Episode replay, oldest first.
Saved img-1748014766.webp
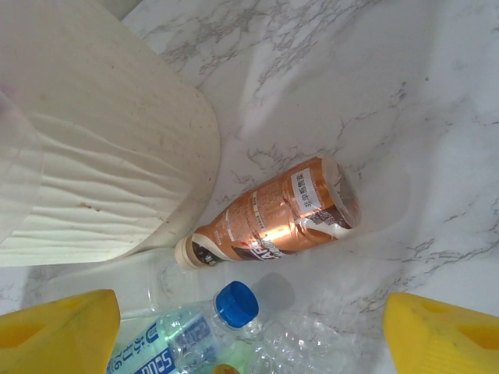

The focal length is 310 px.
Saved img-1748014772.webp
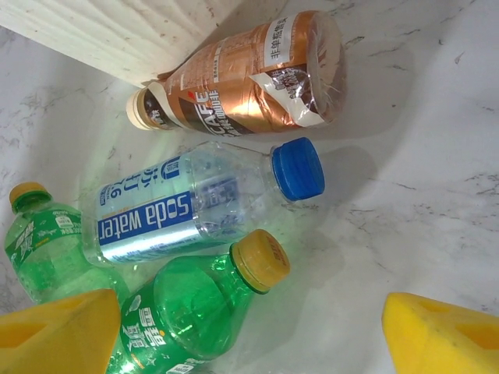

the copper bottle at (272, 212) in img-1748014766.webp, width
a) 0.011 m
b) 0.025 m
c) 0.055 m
c
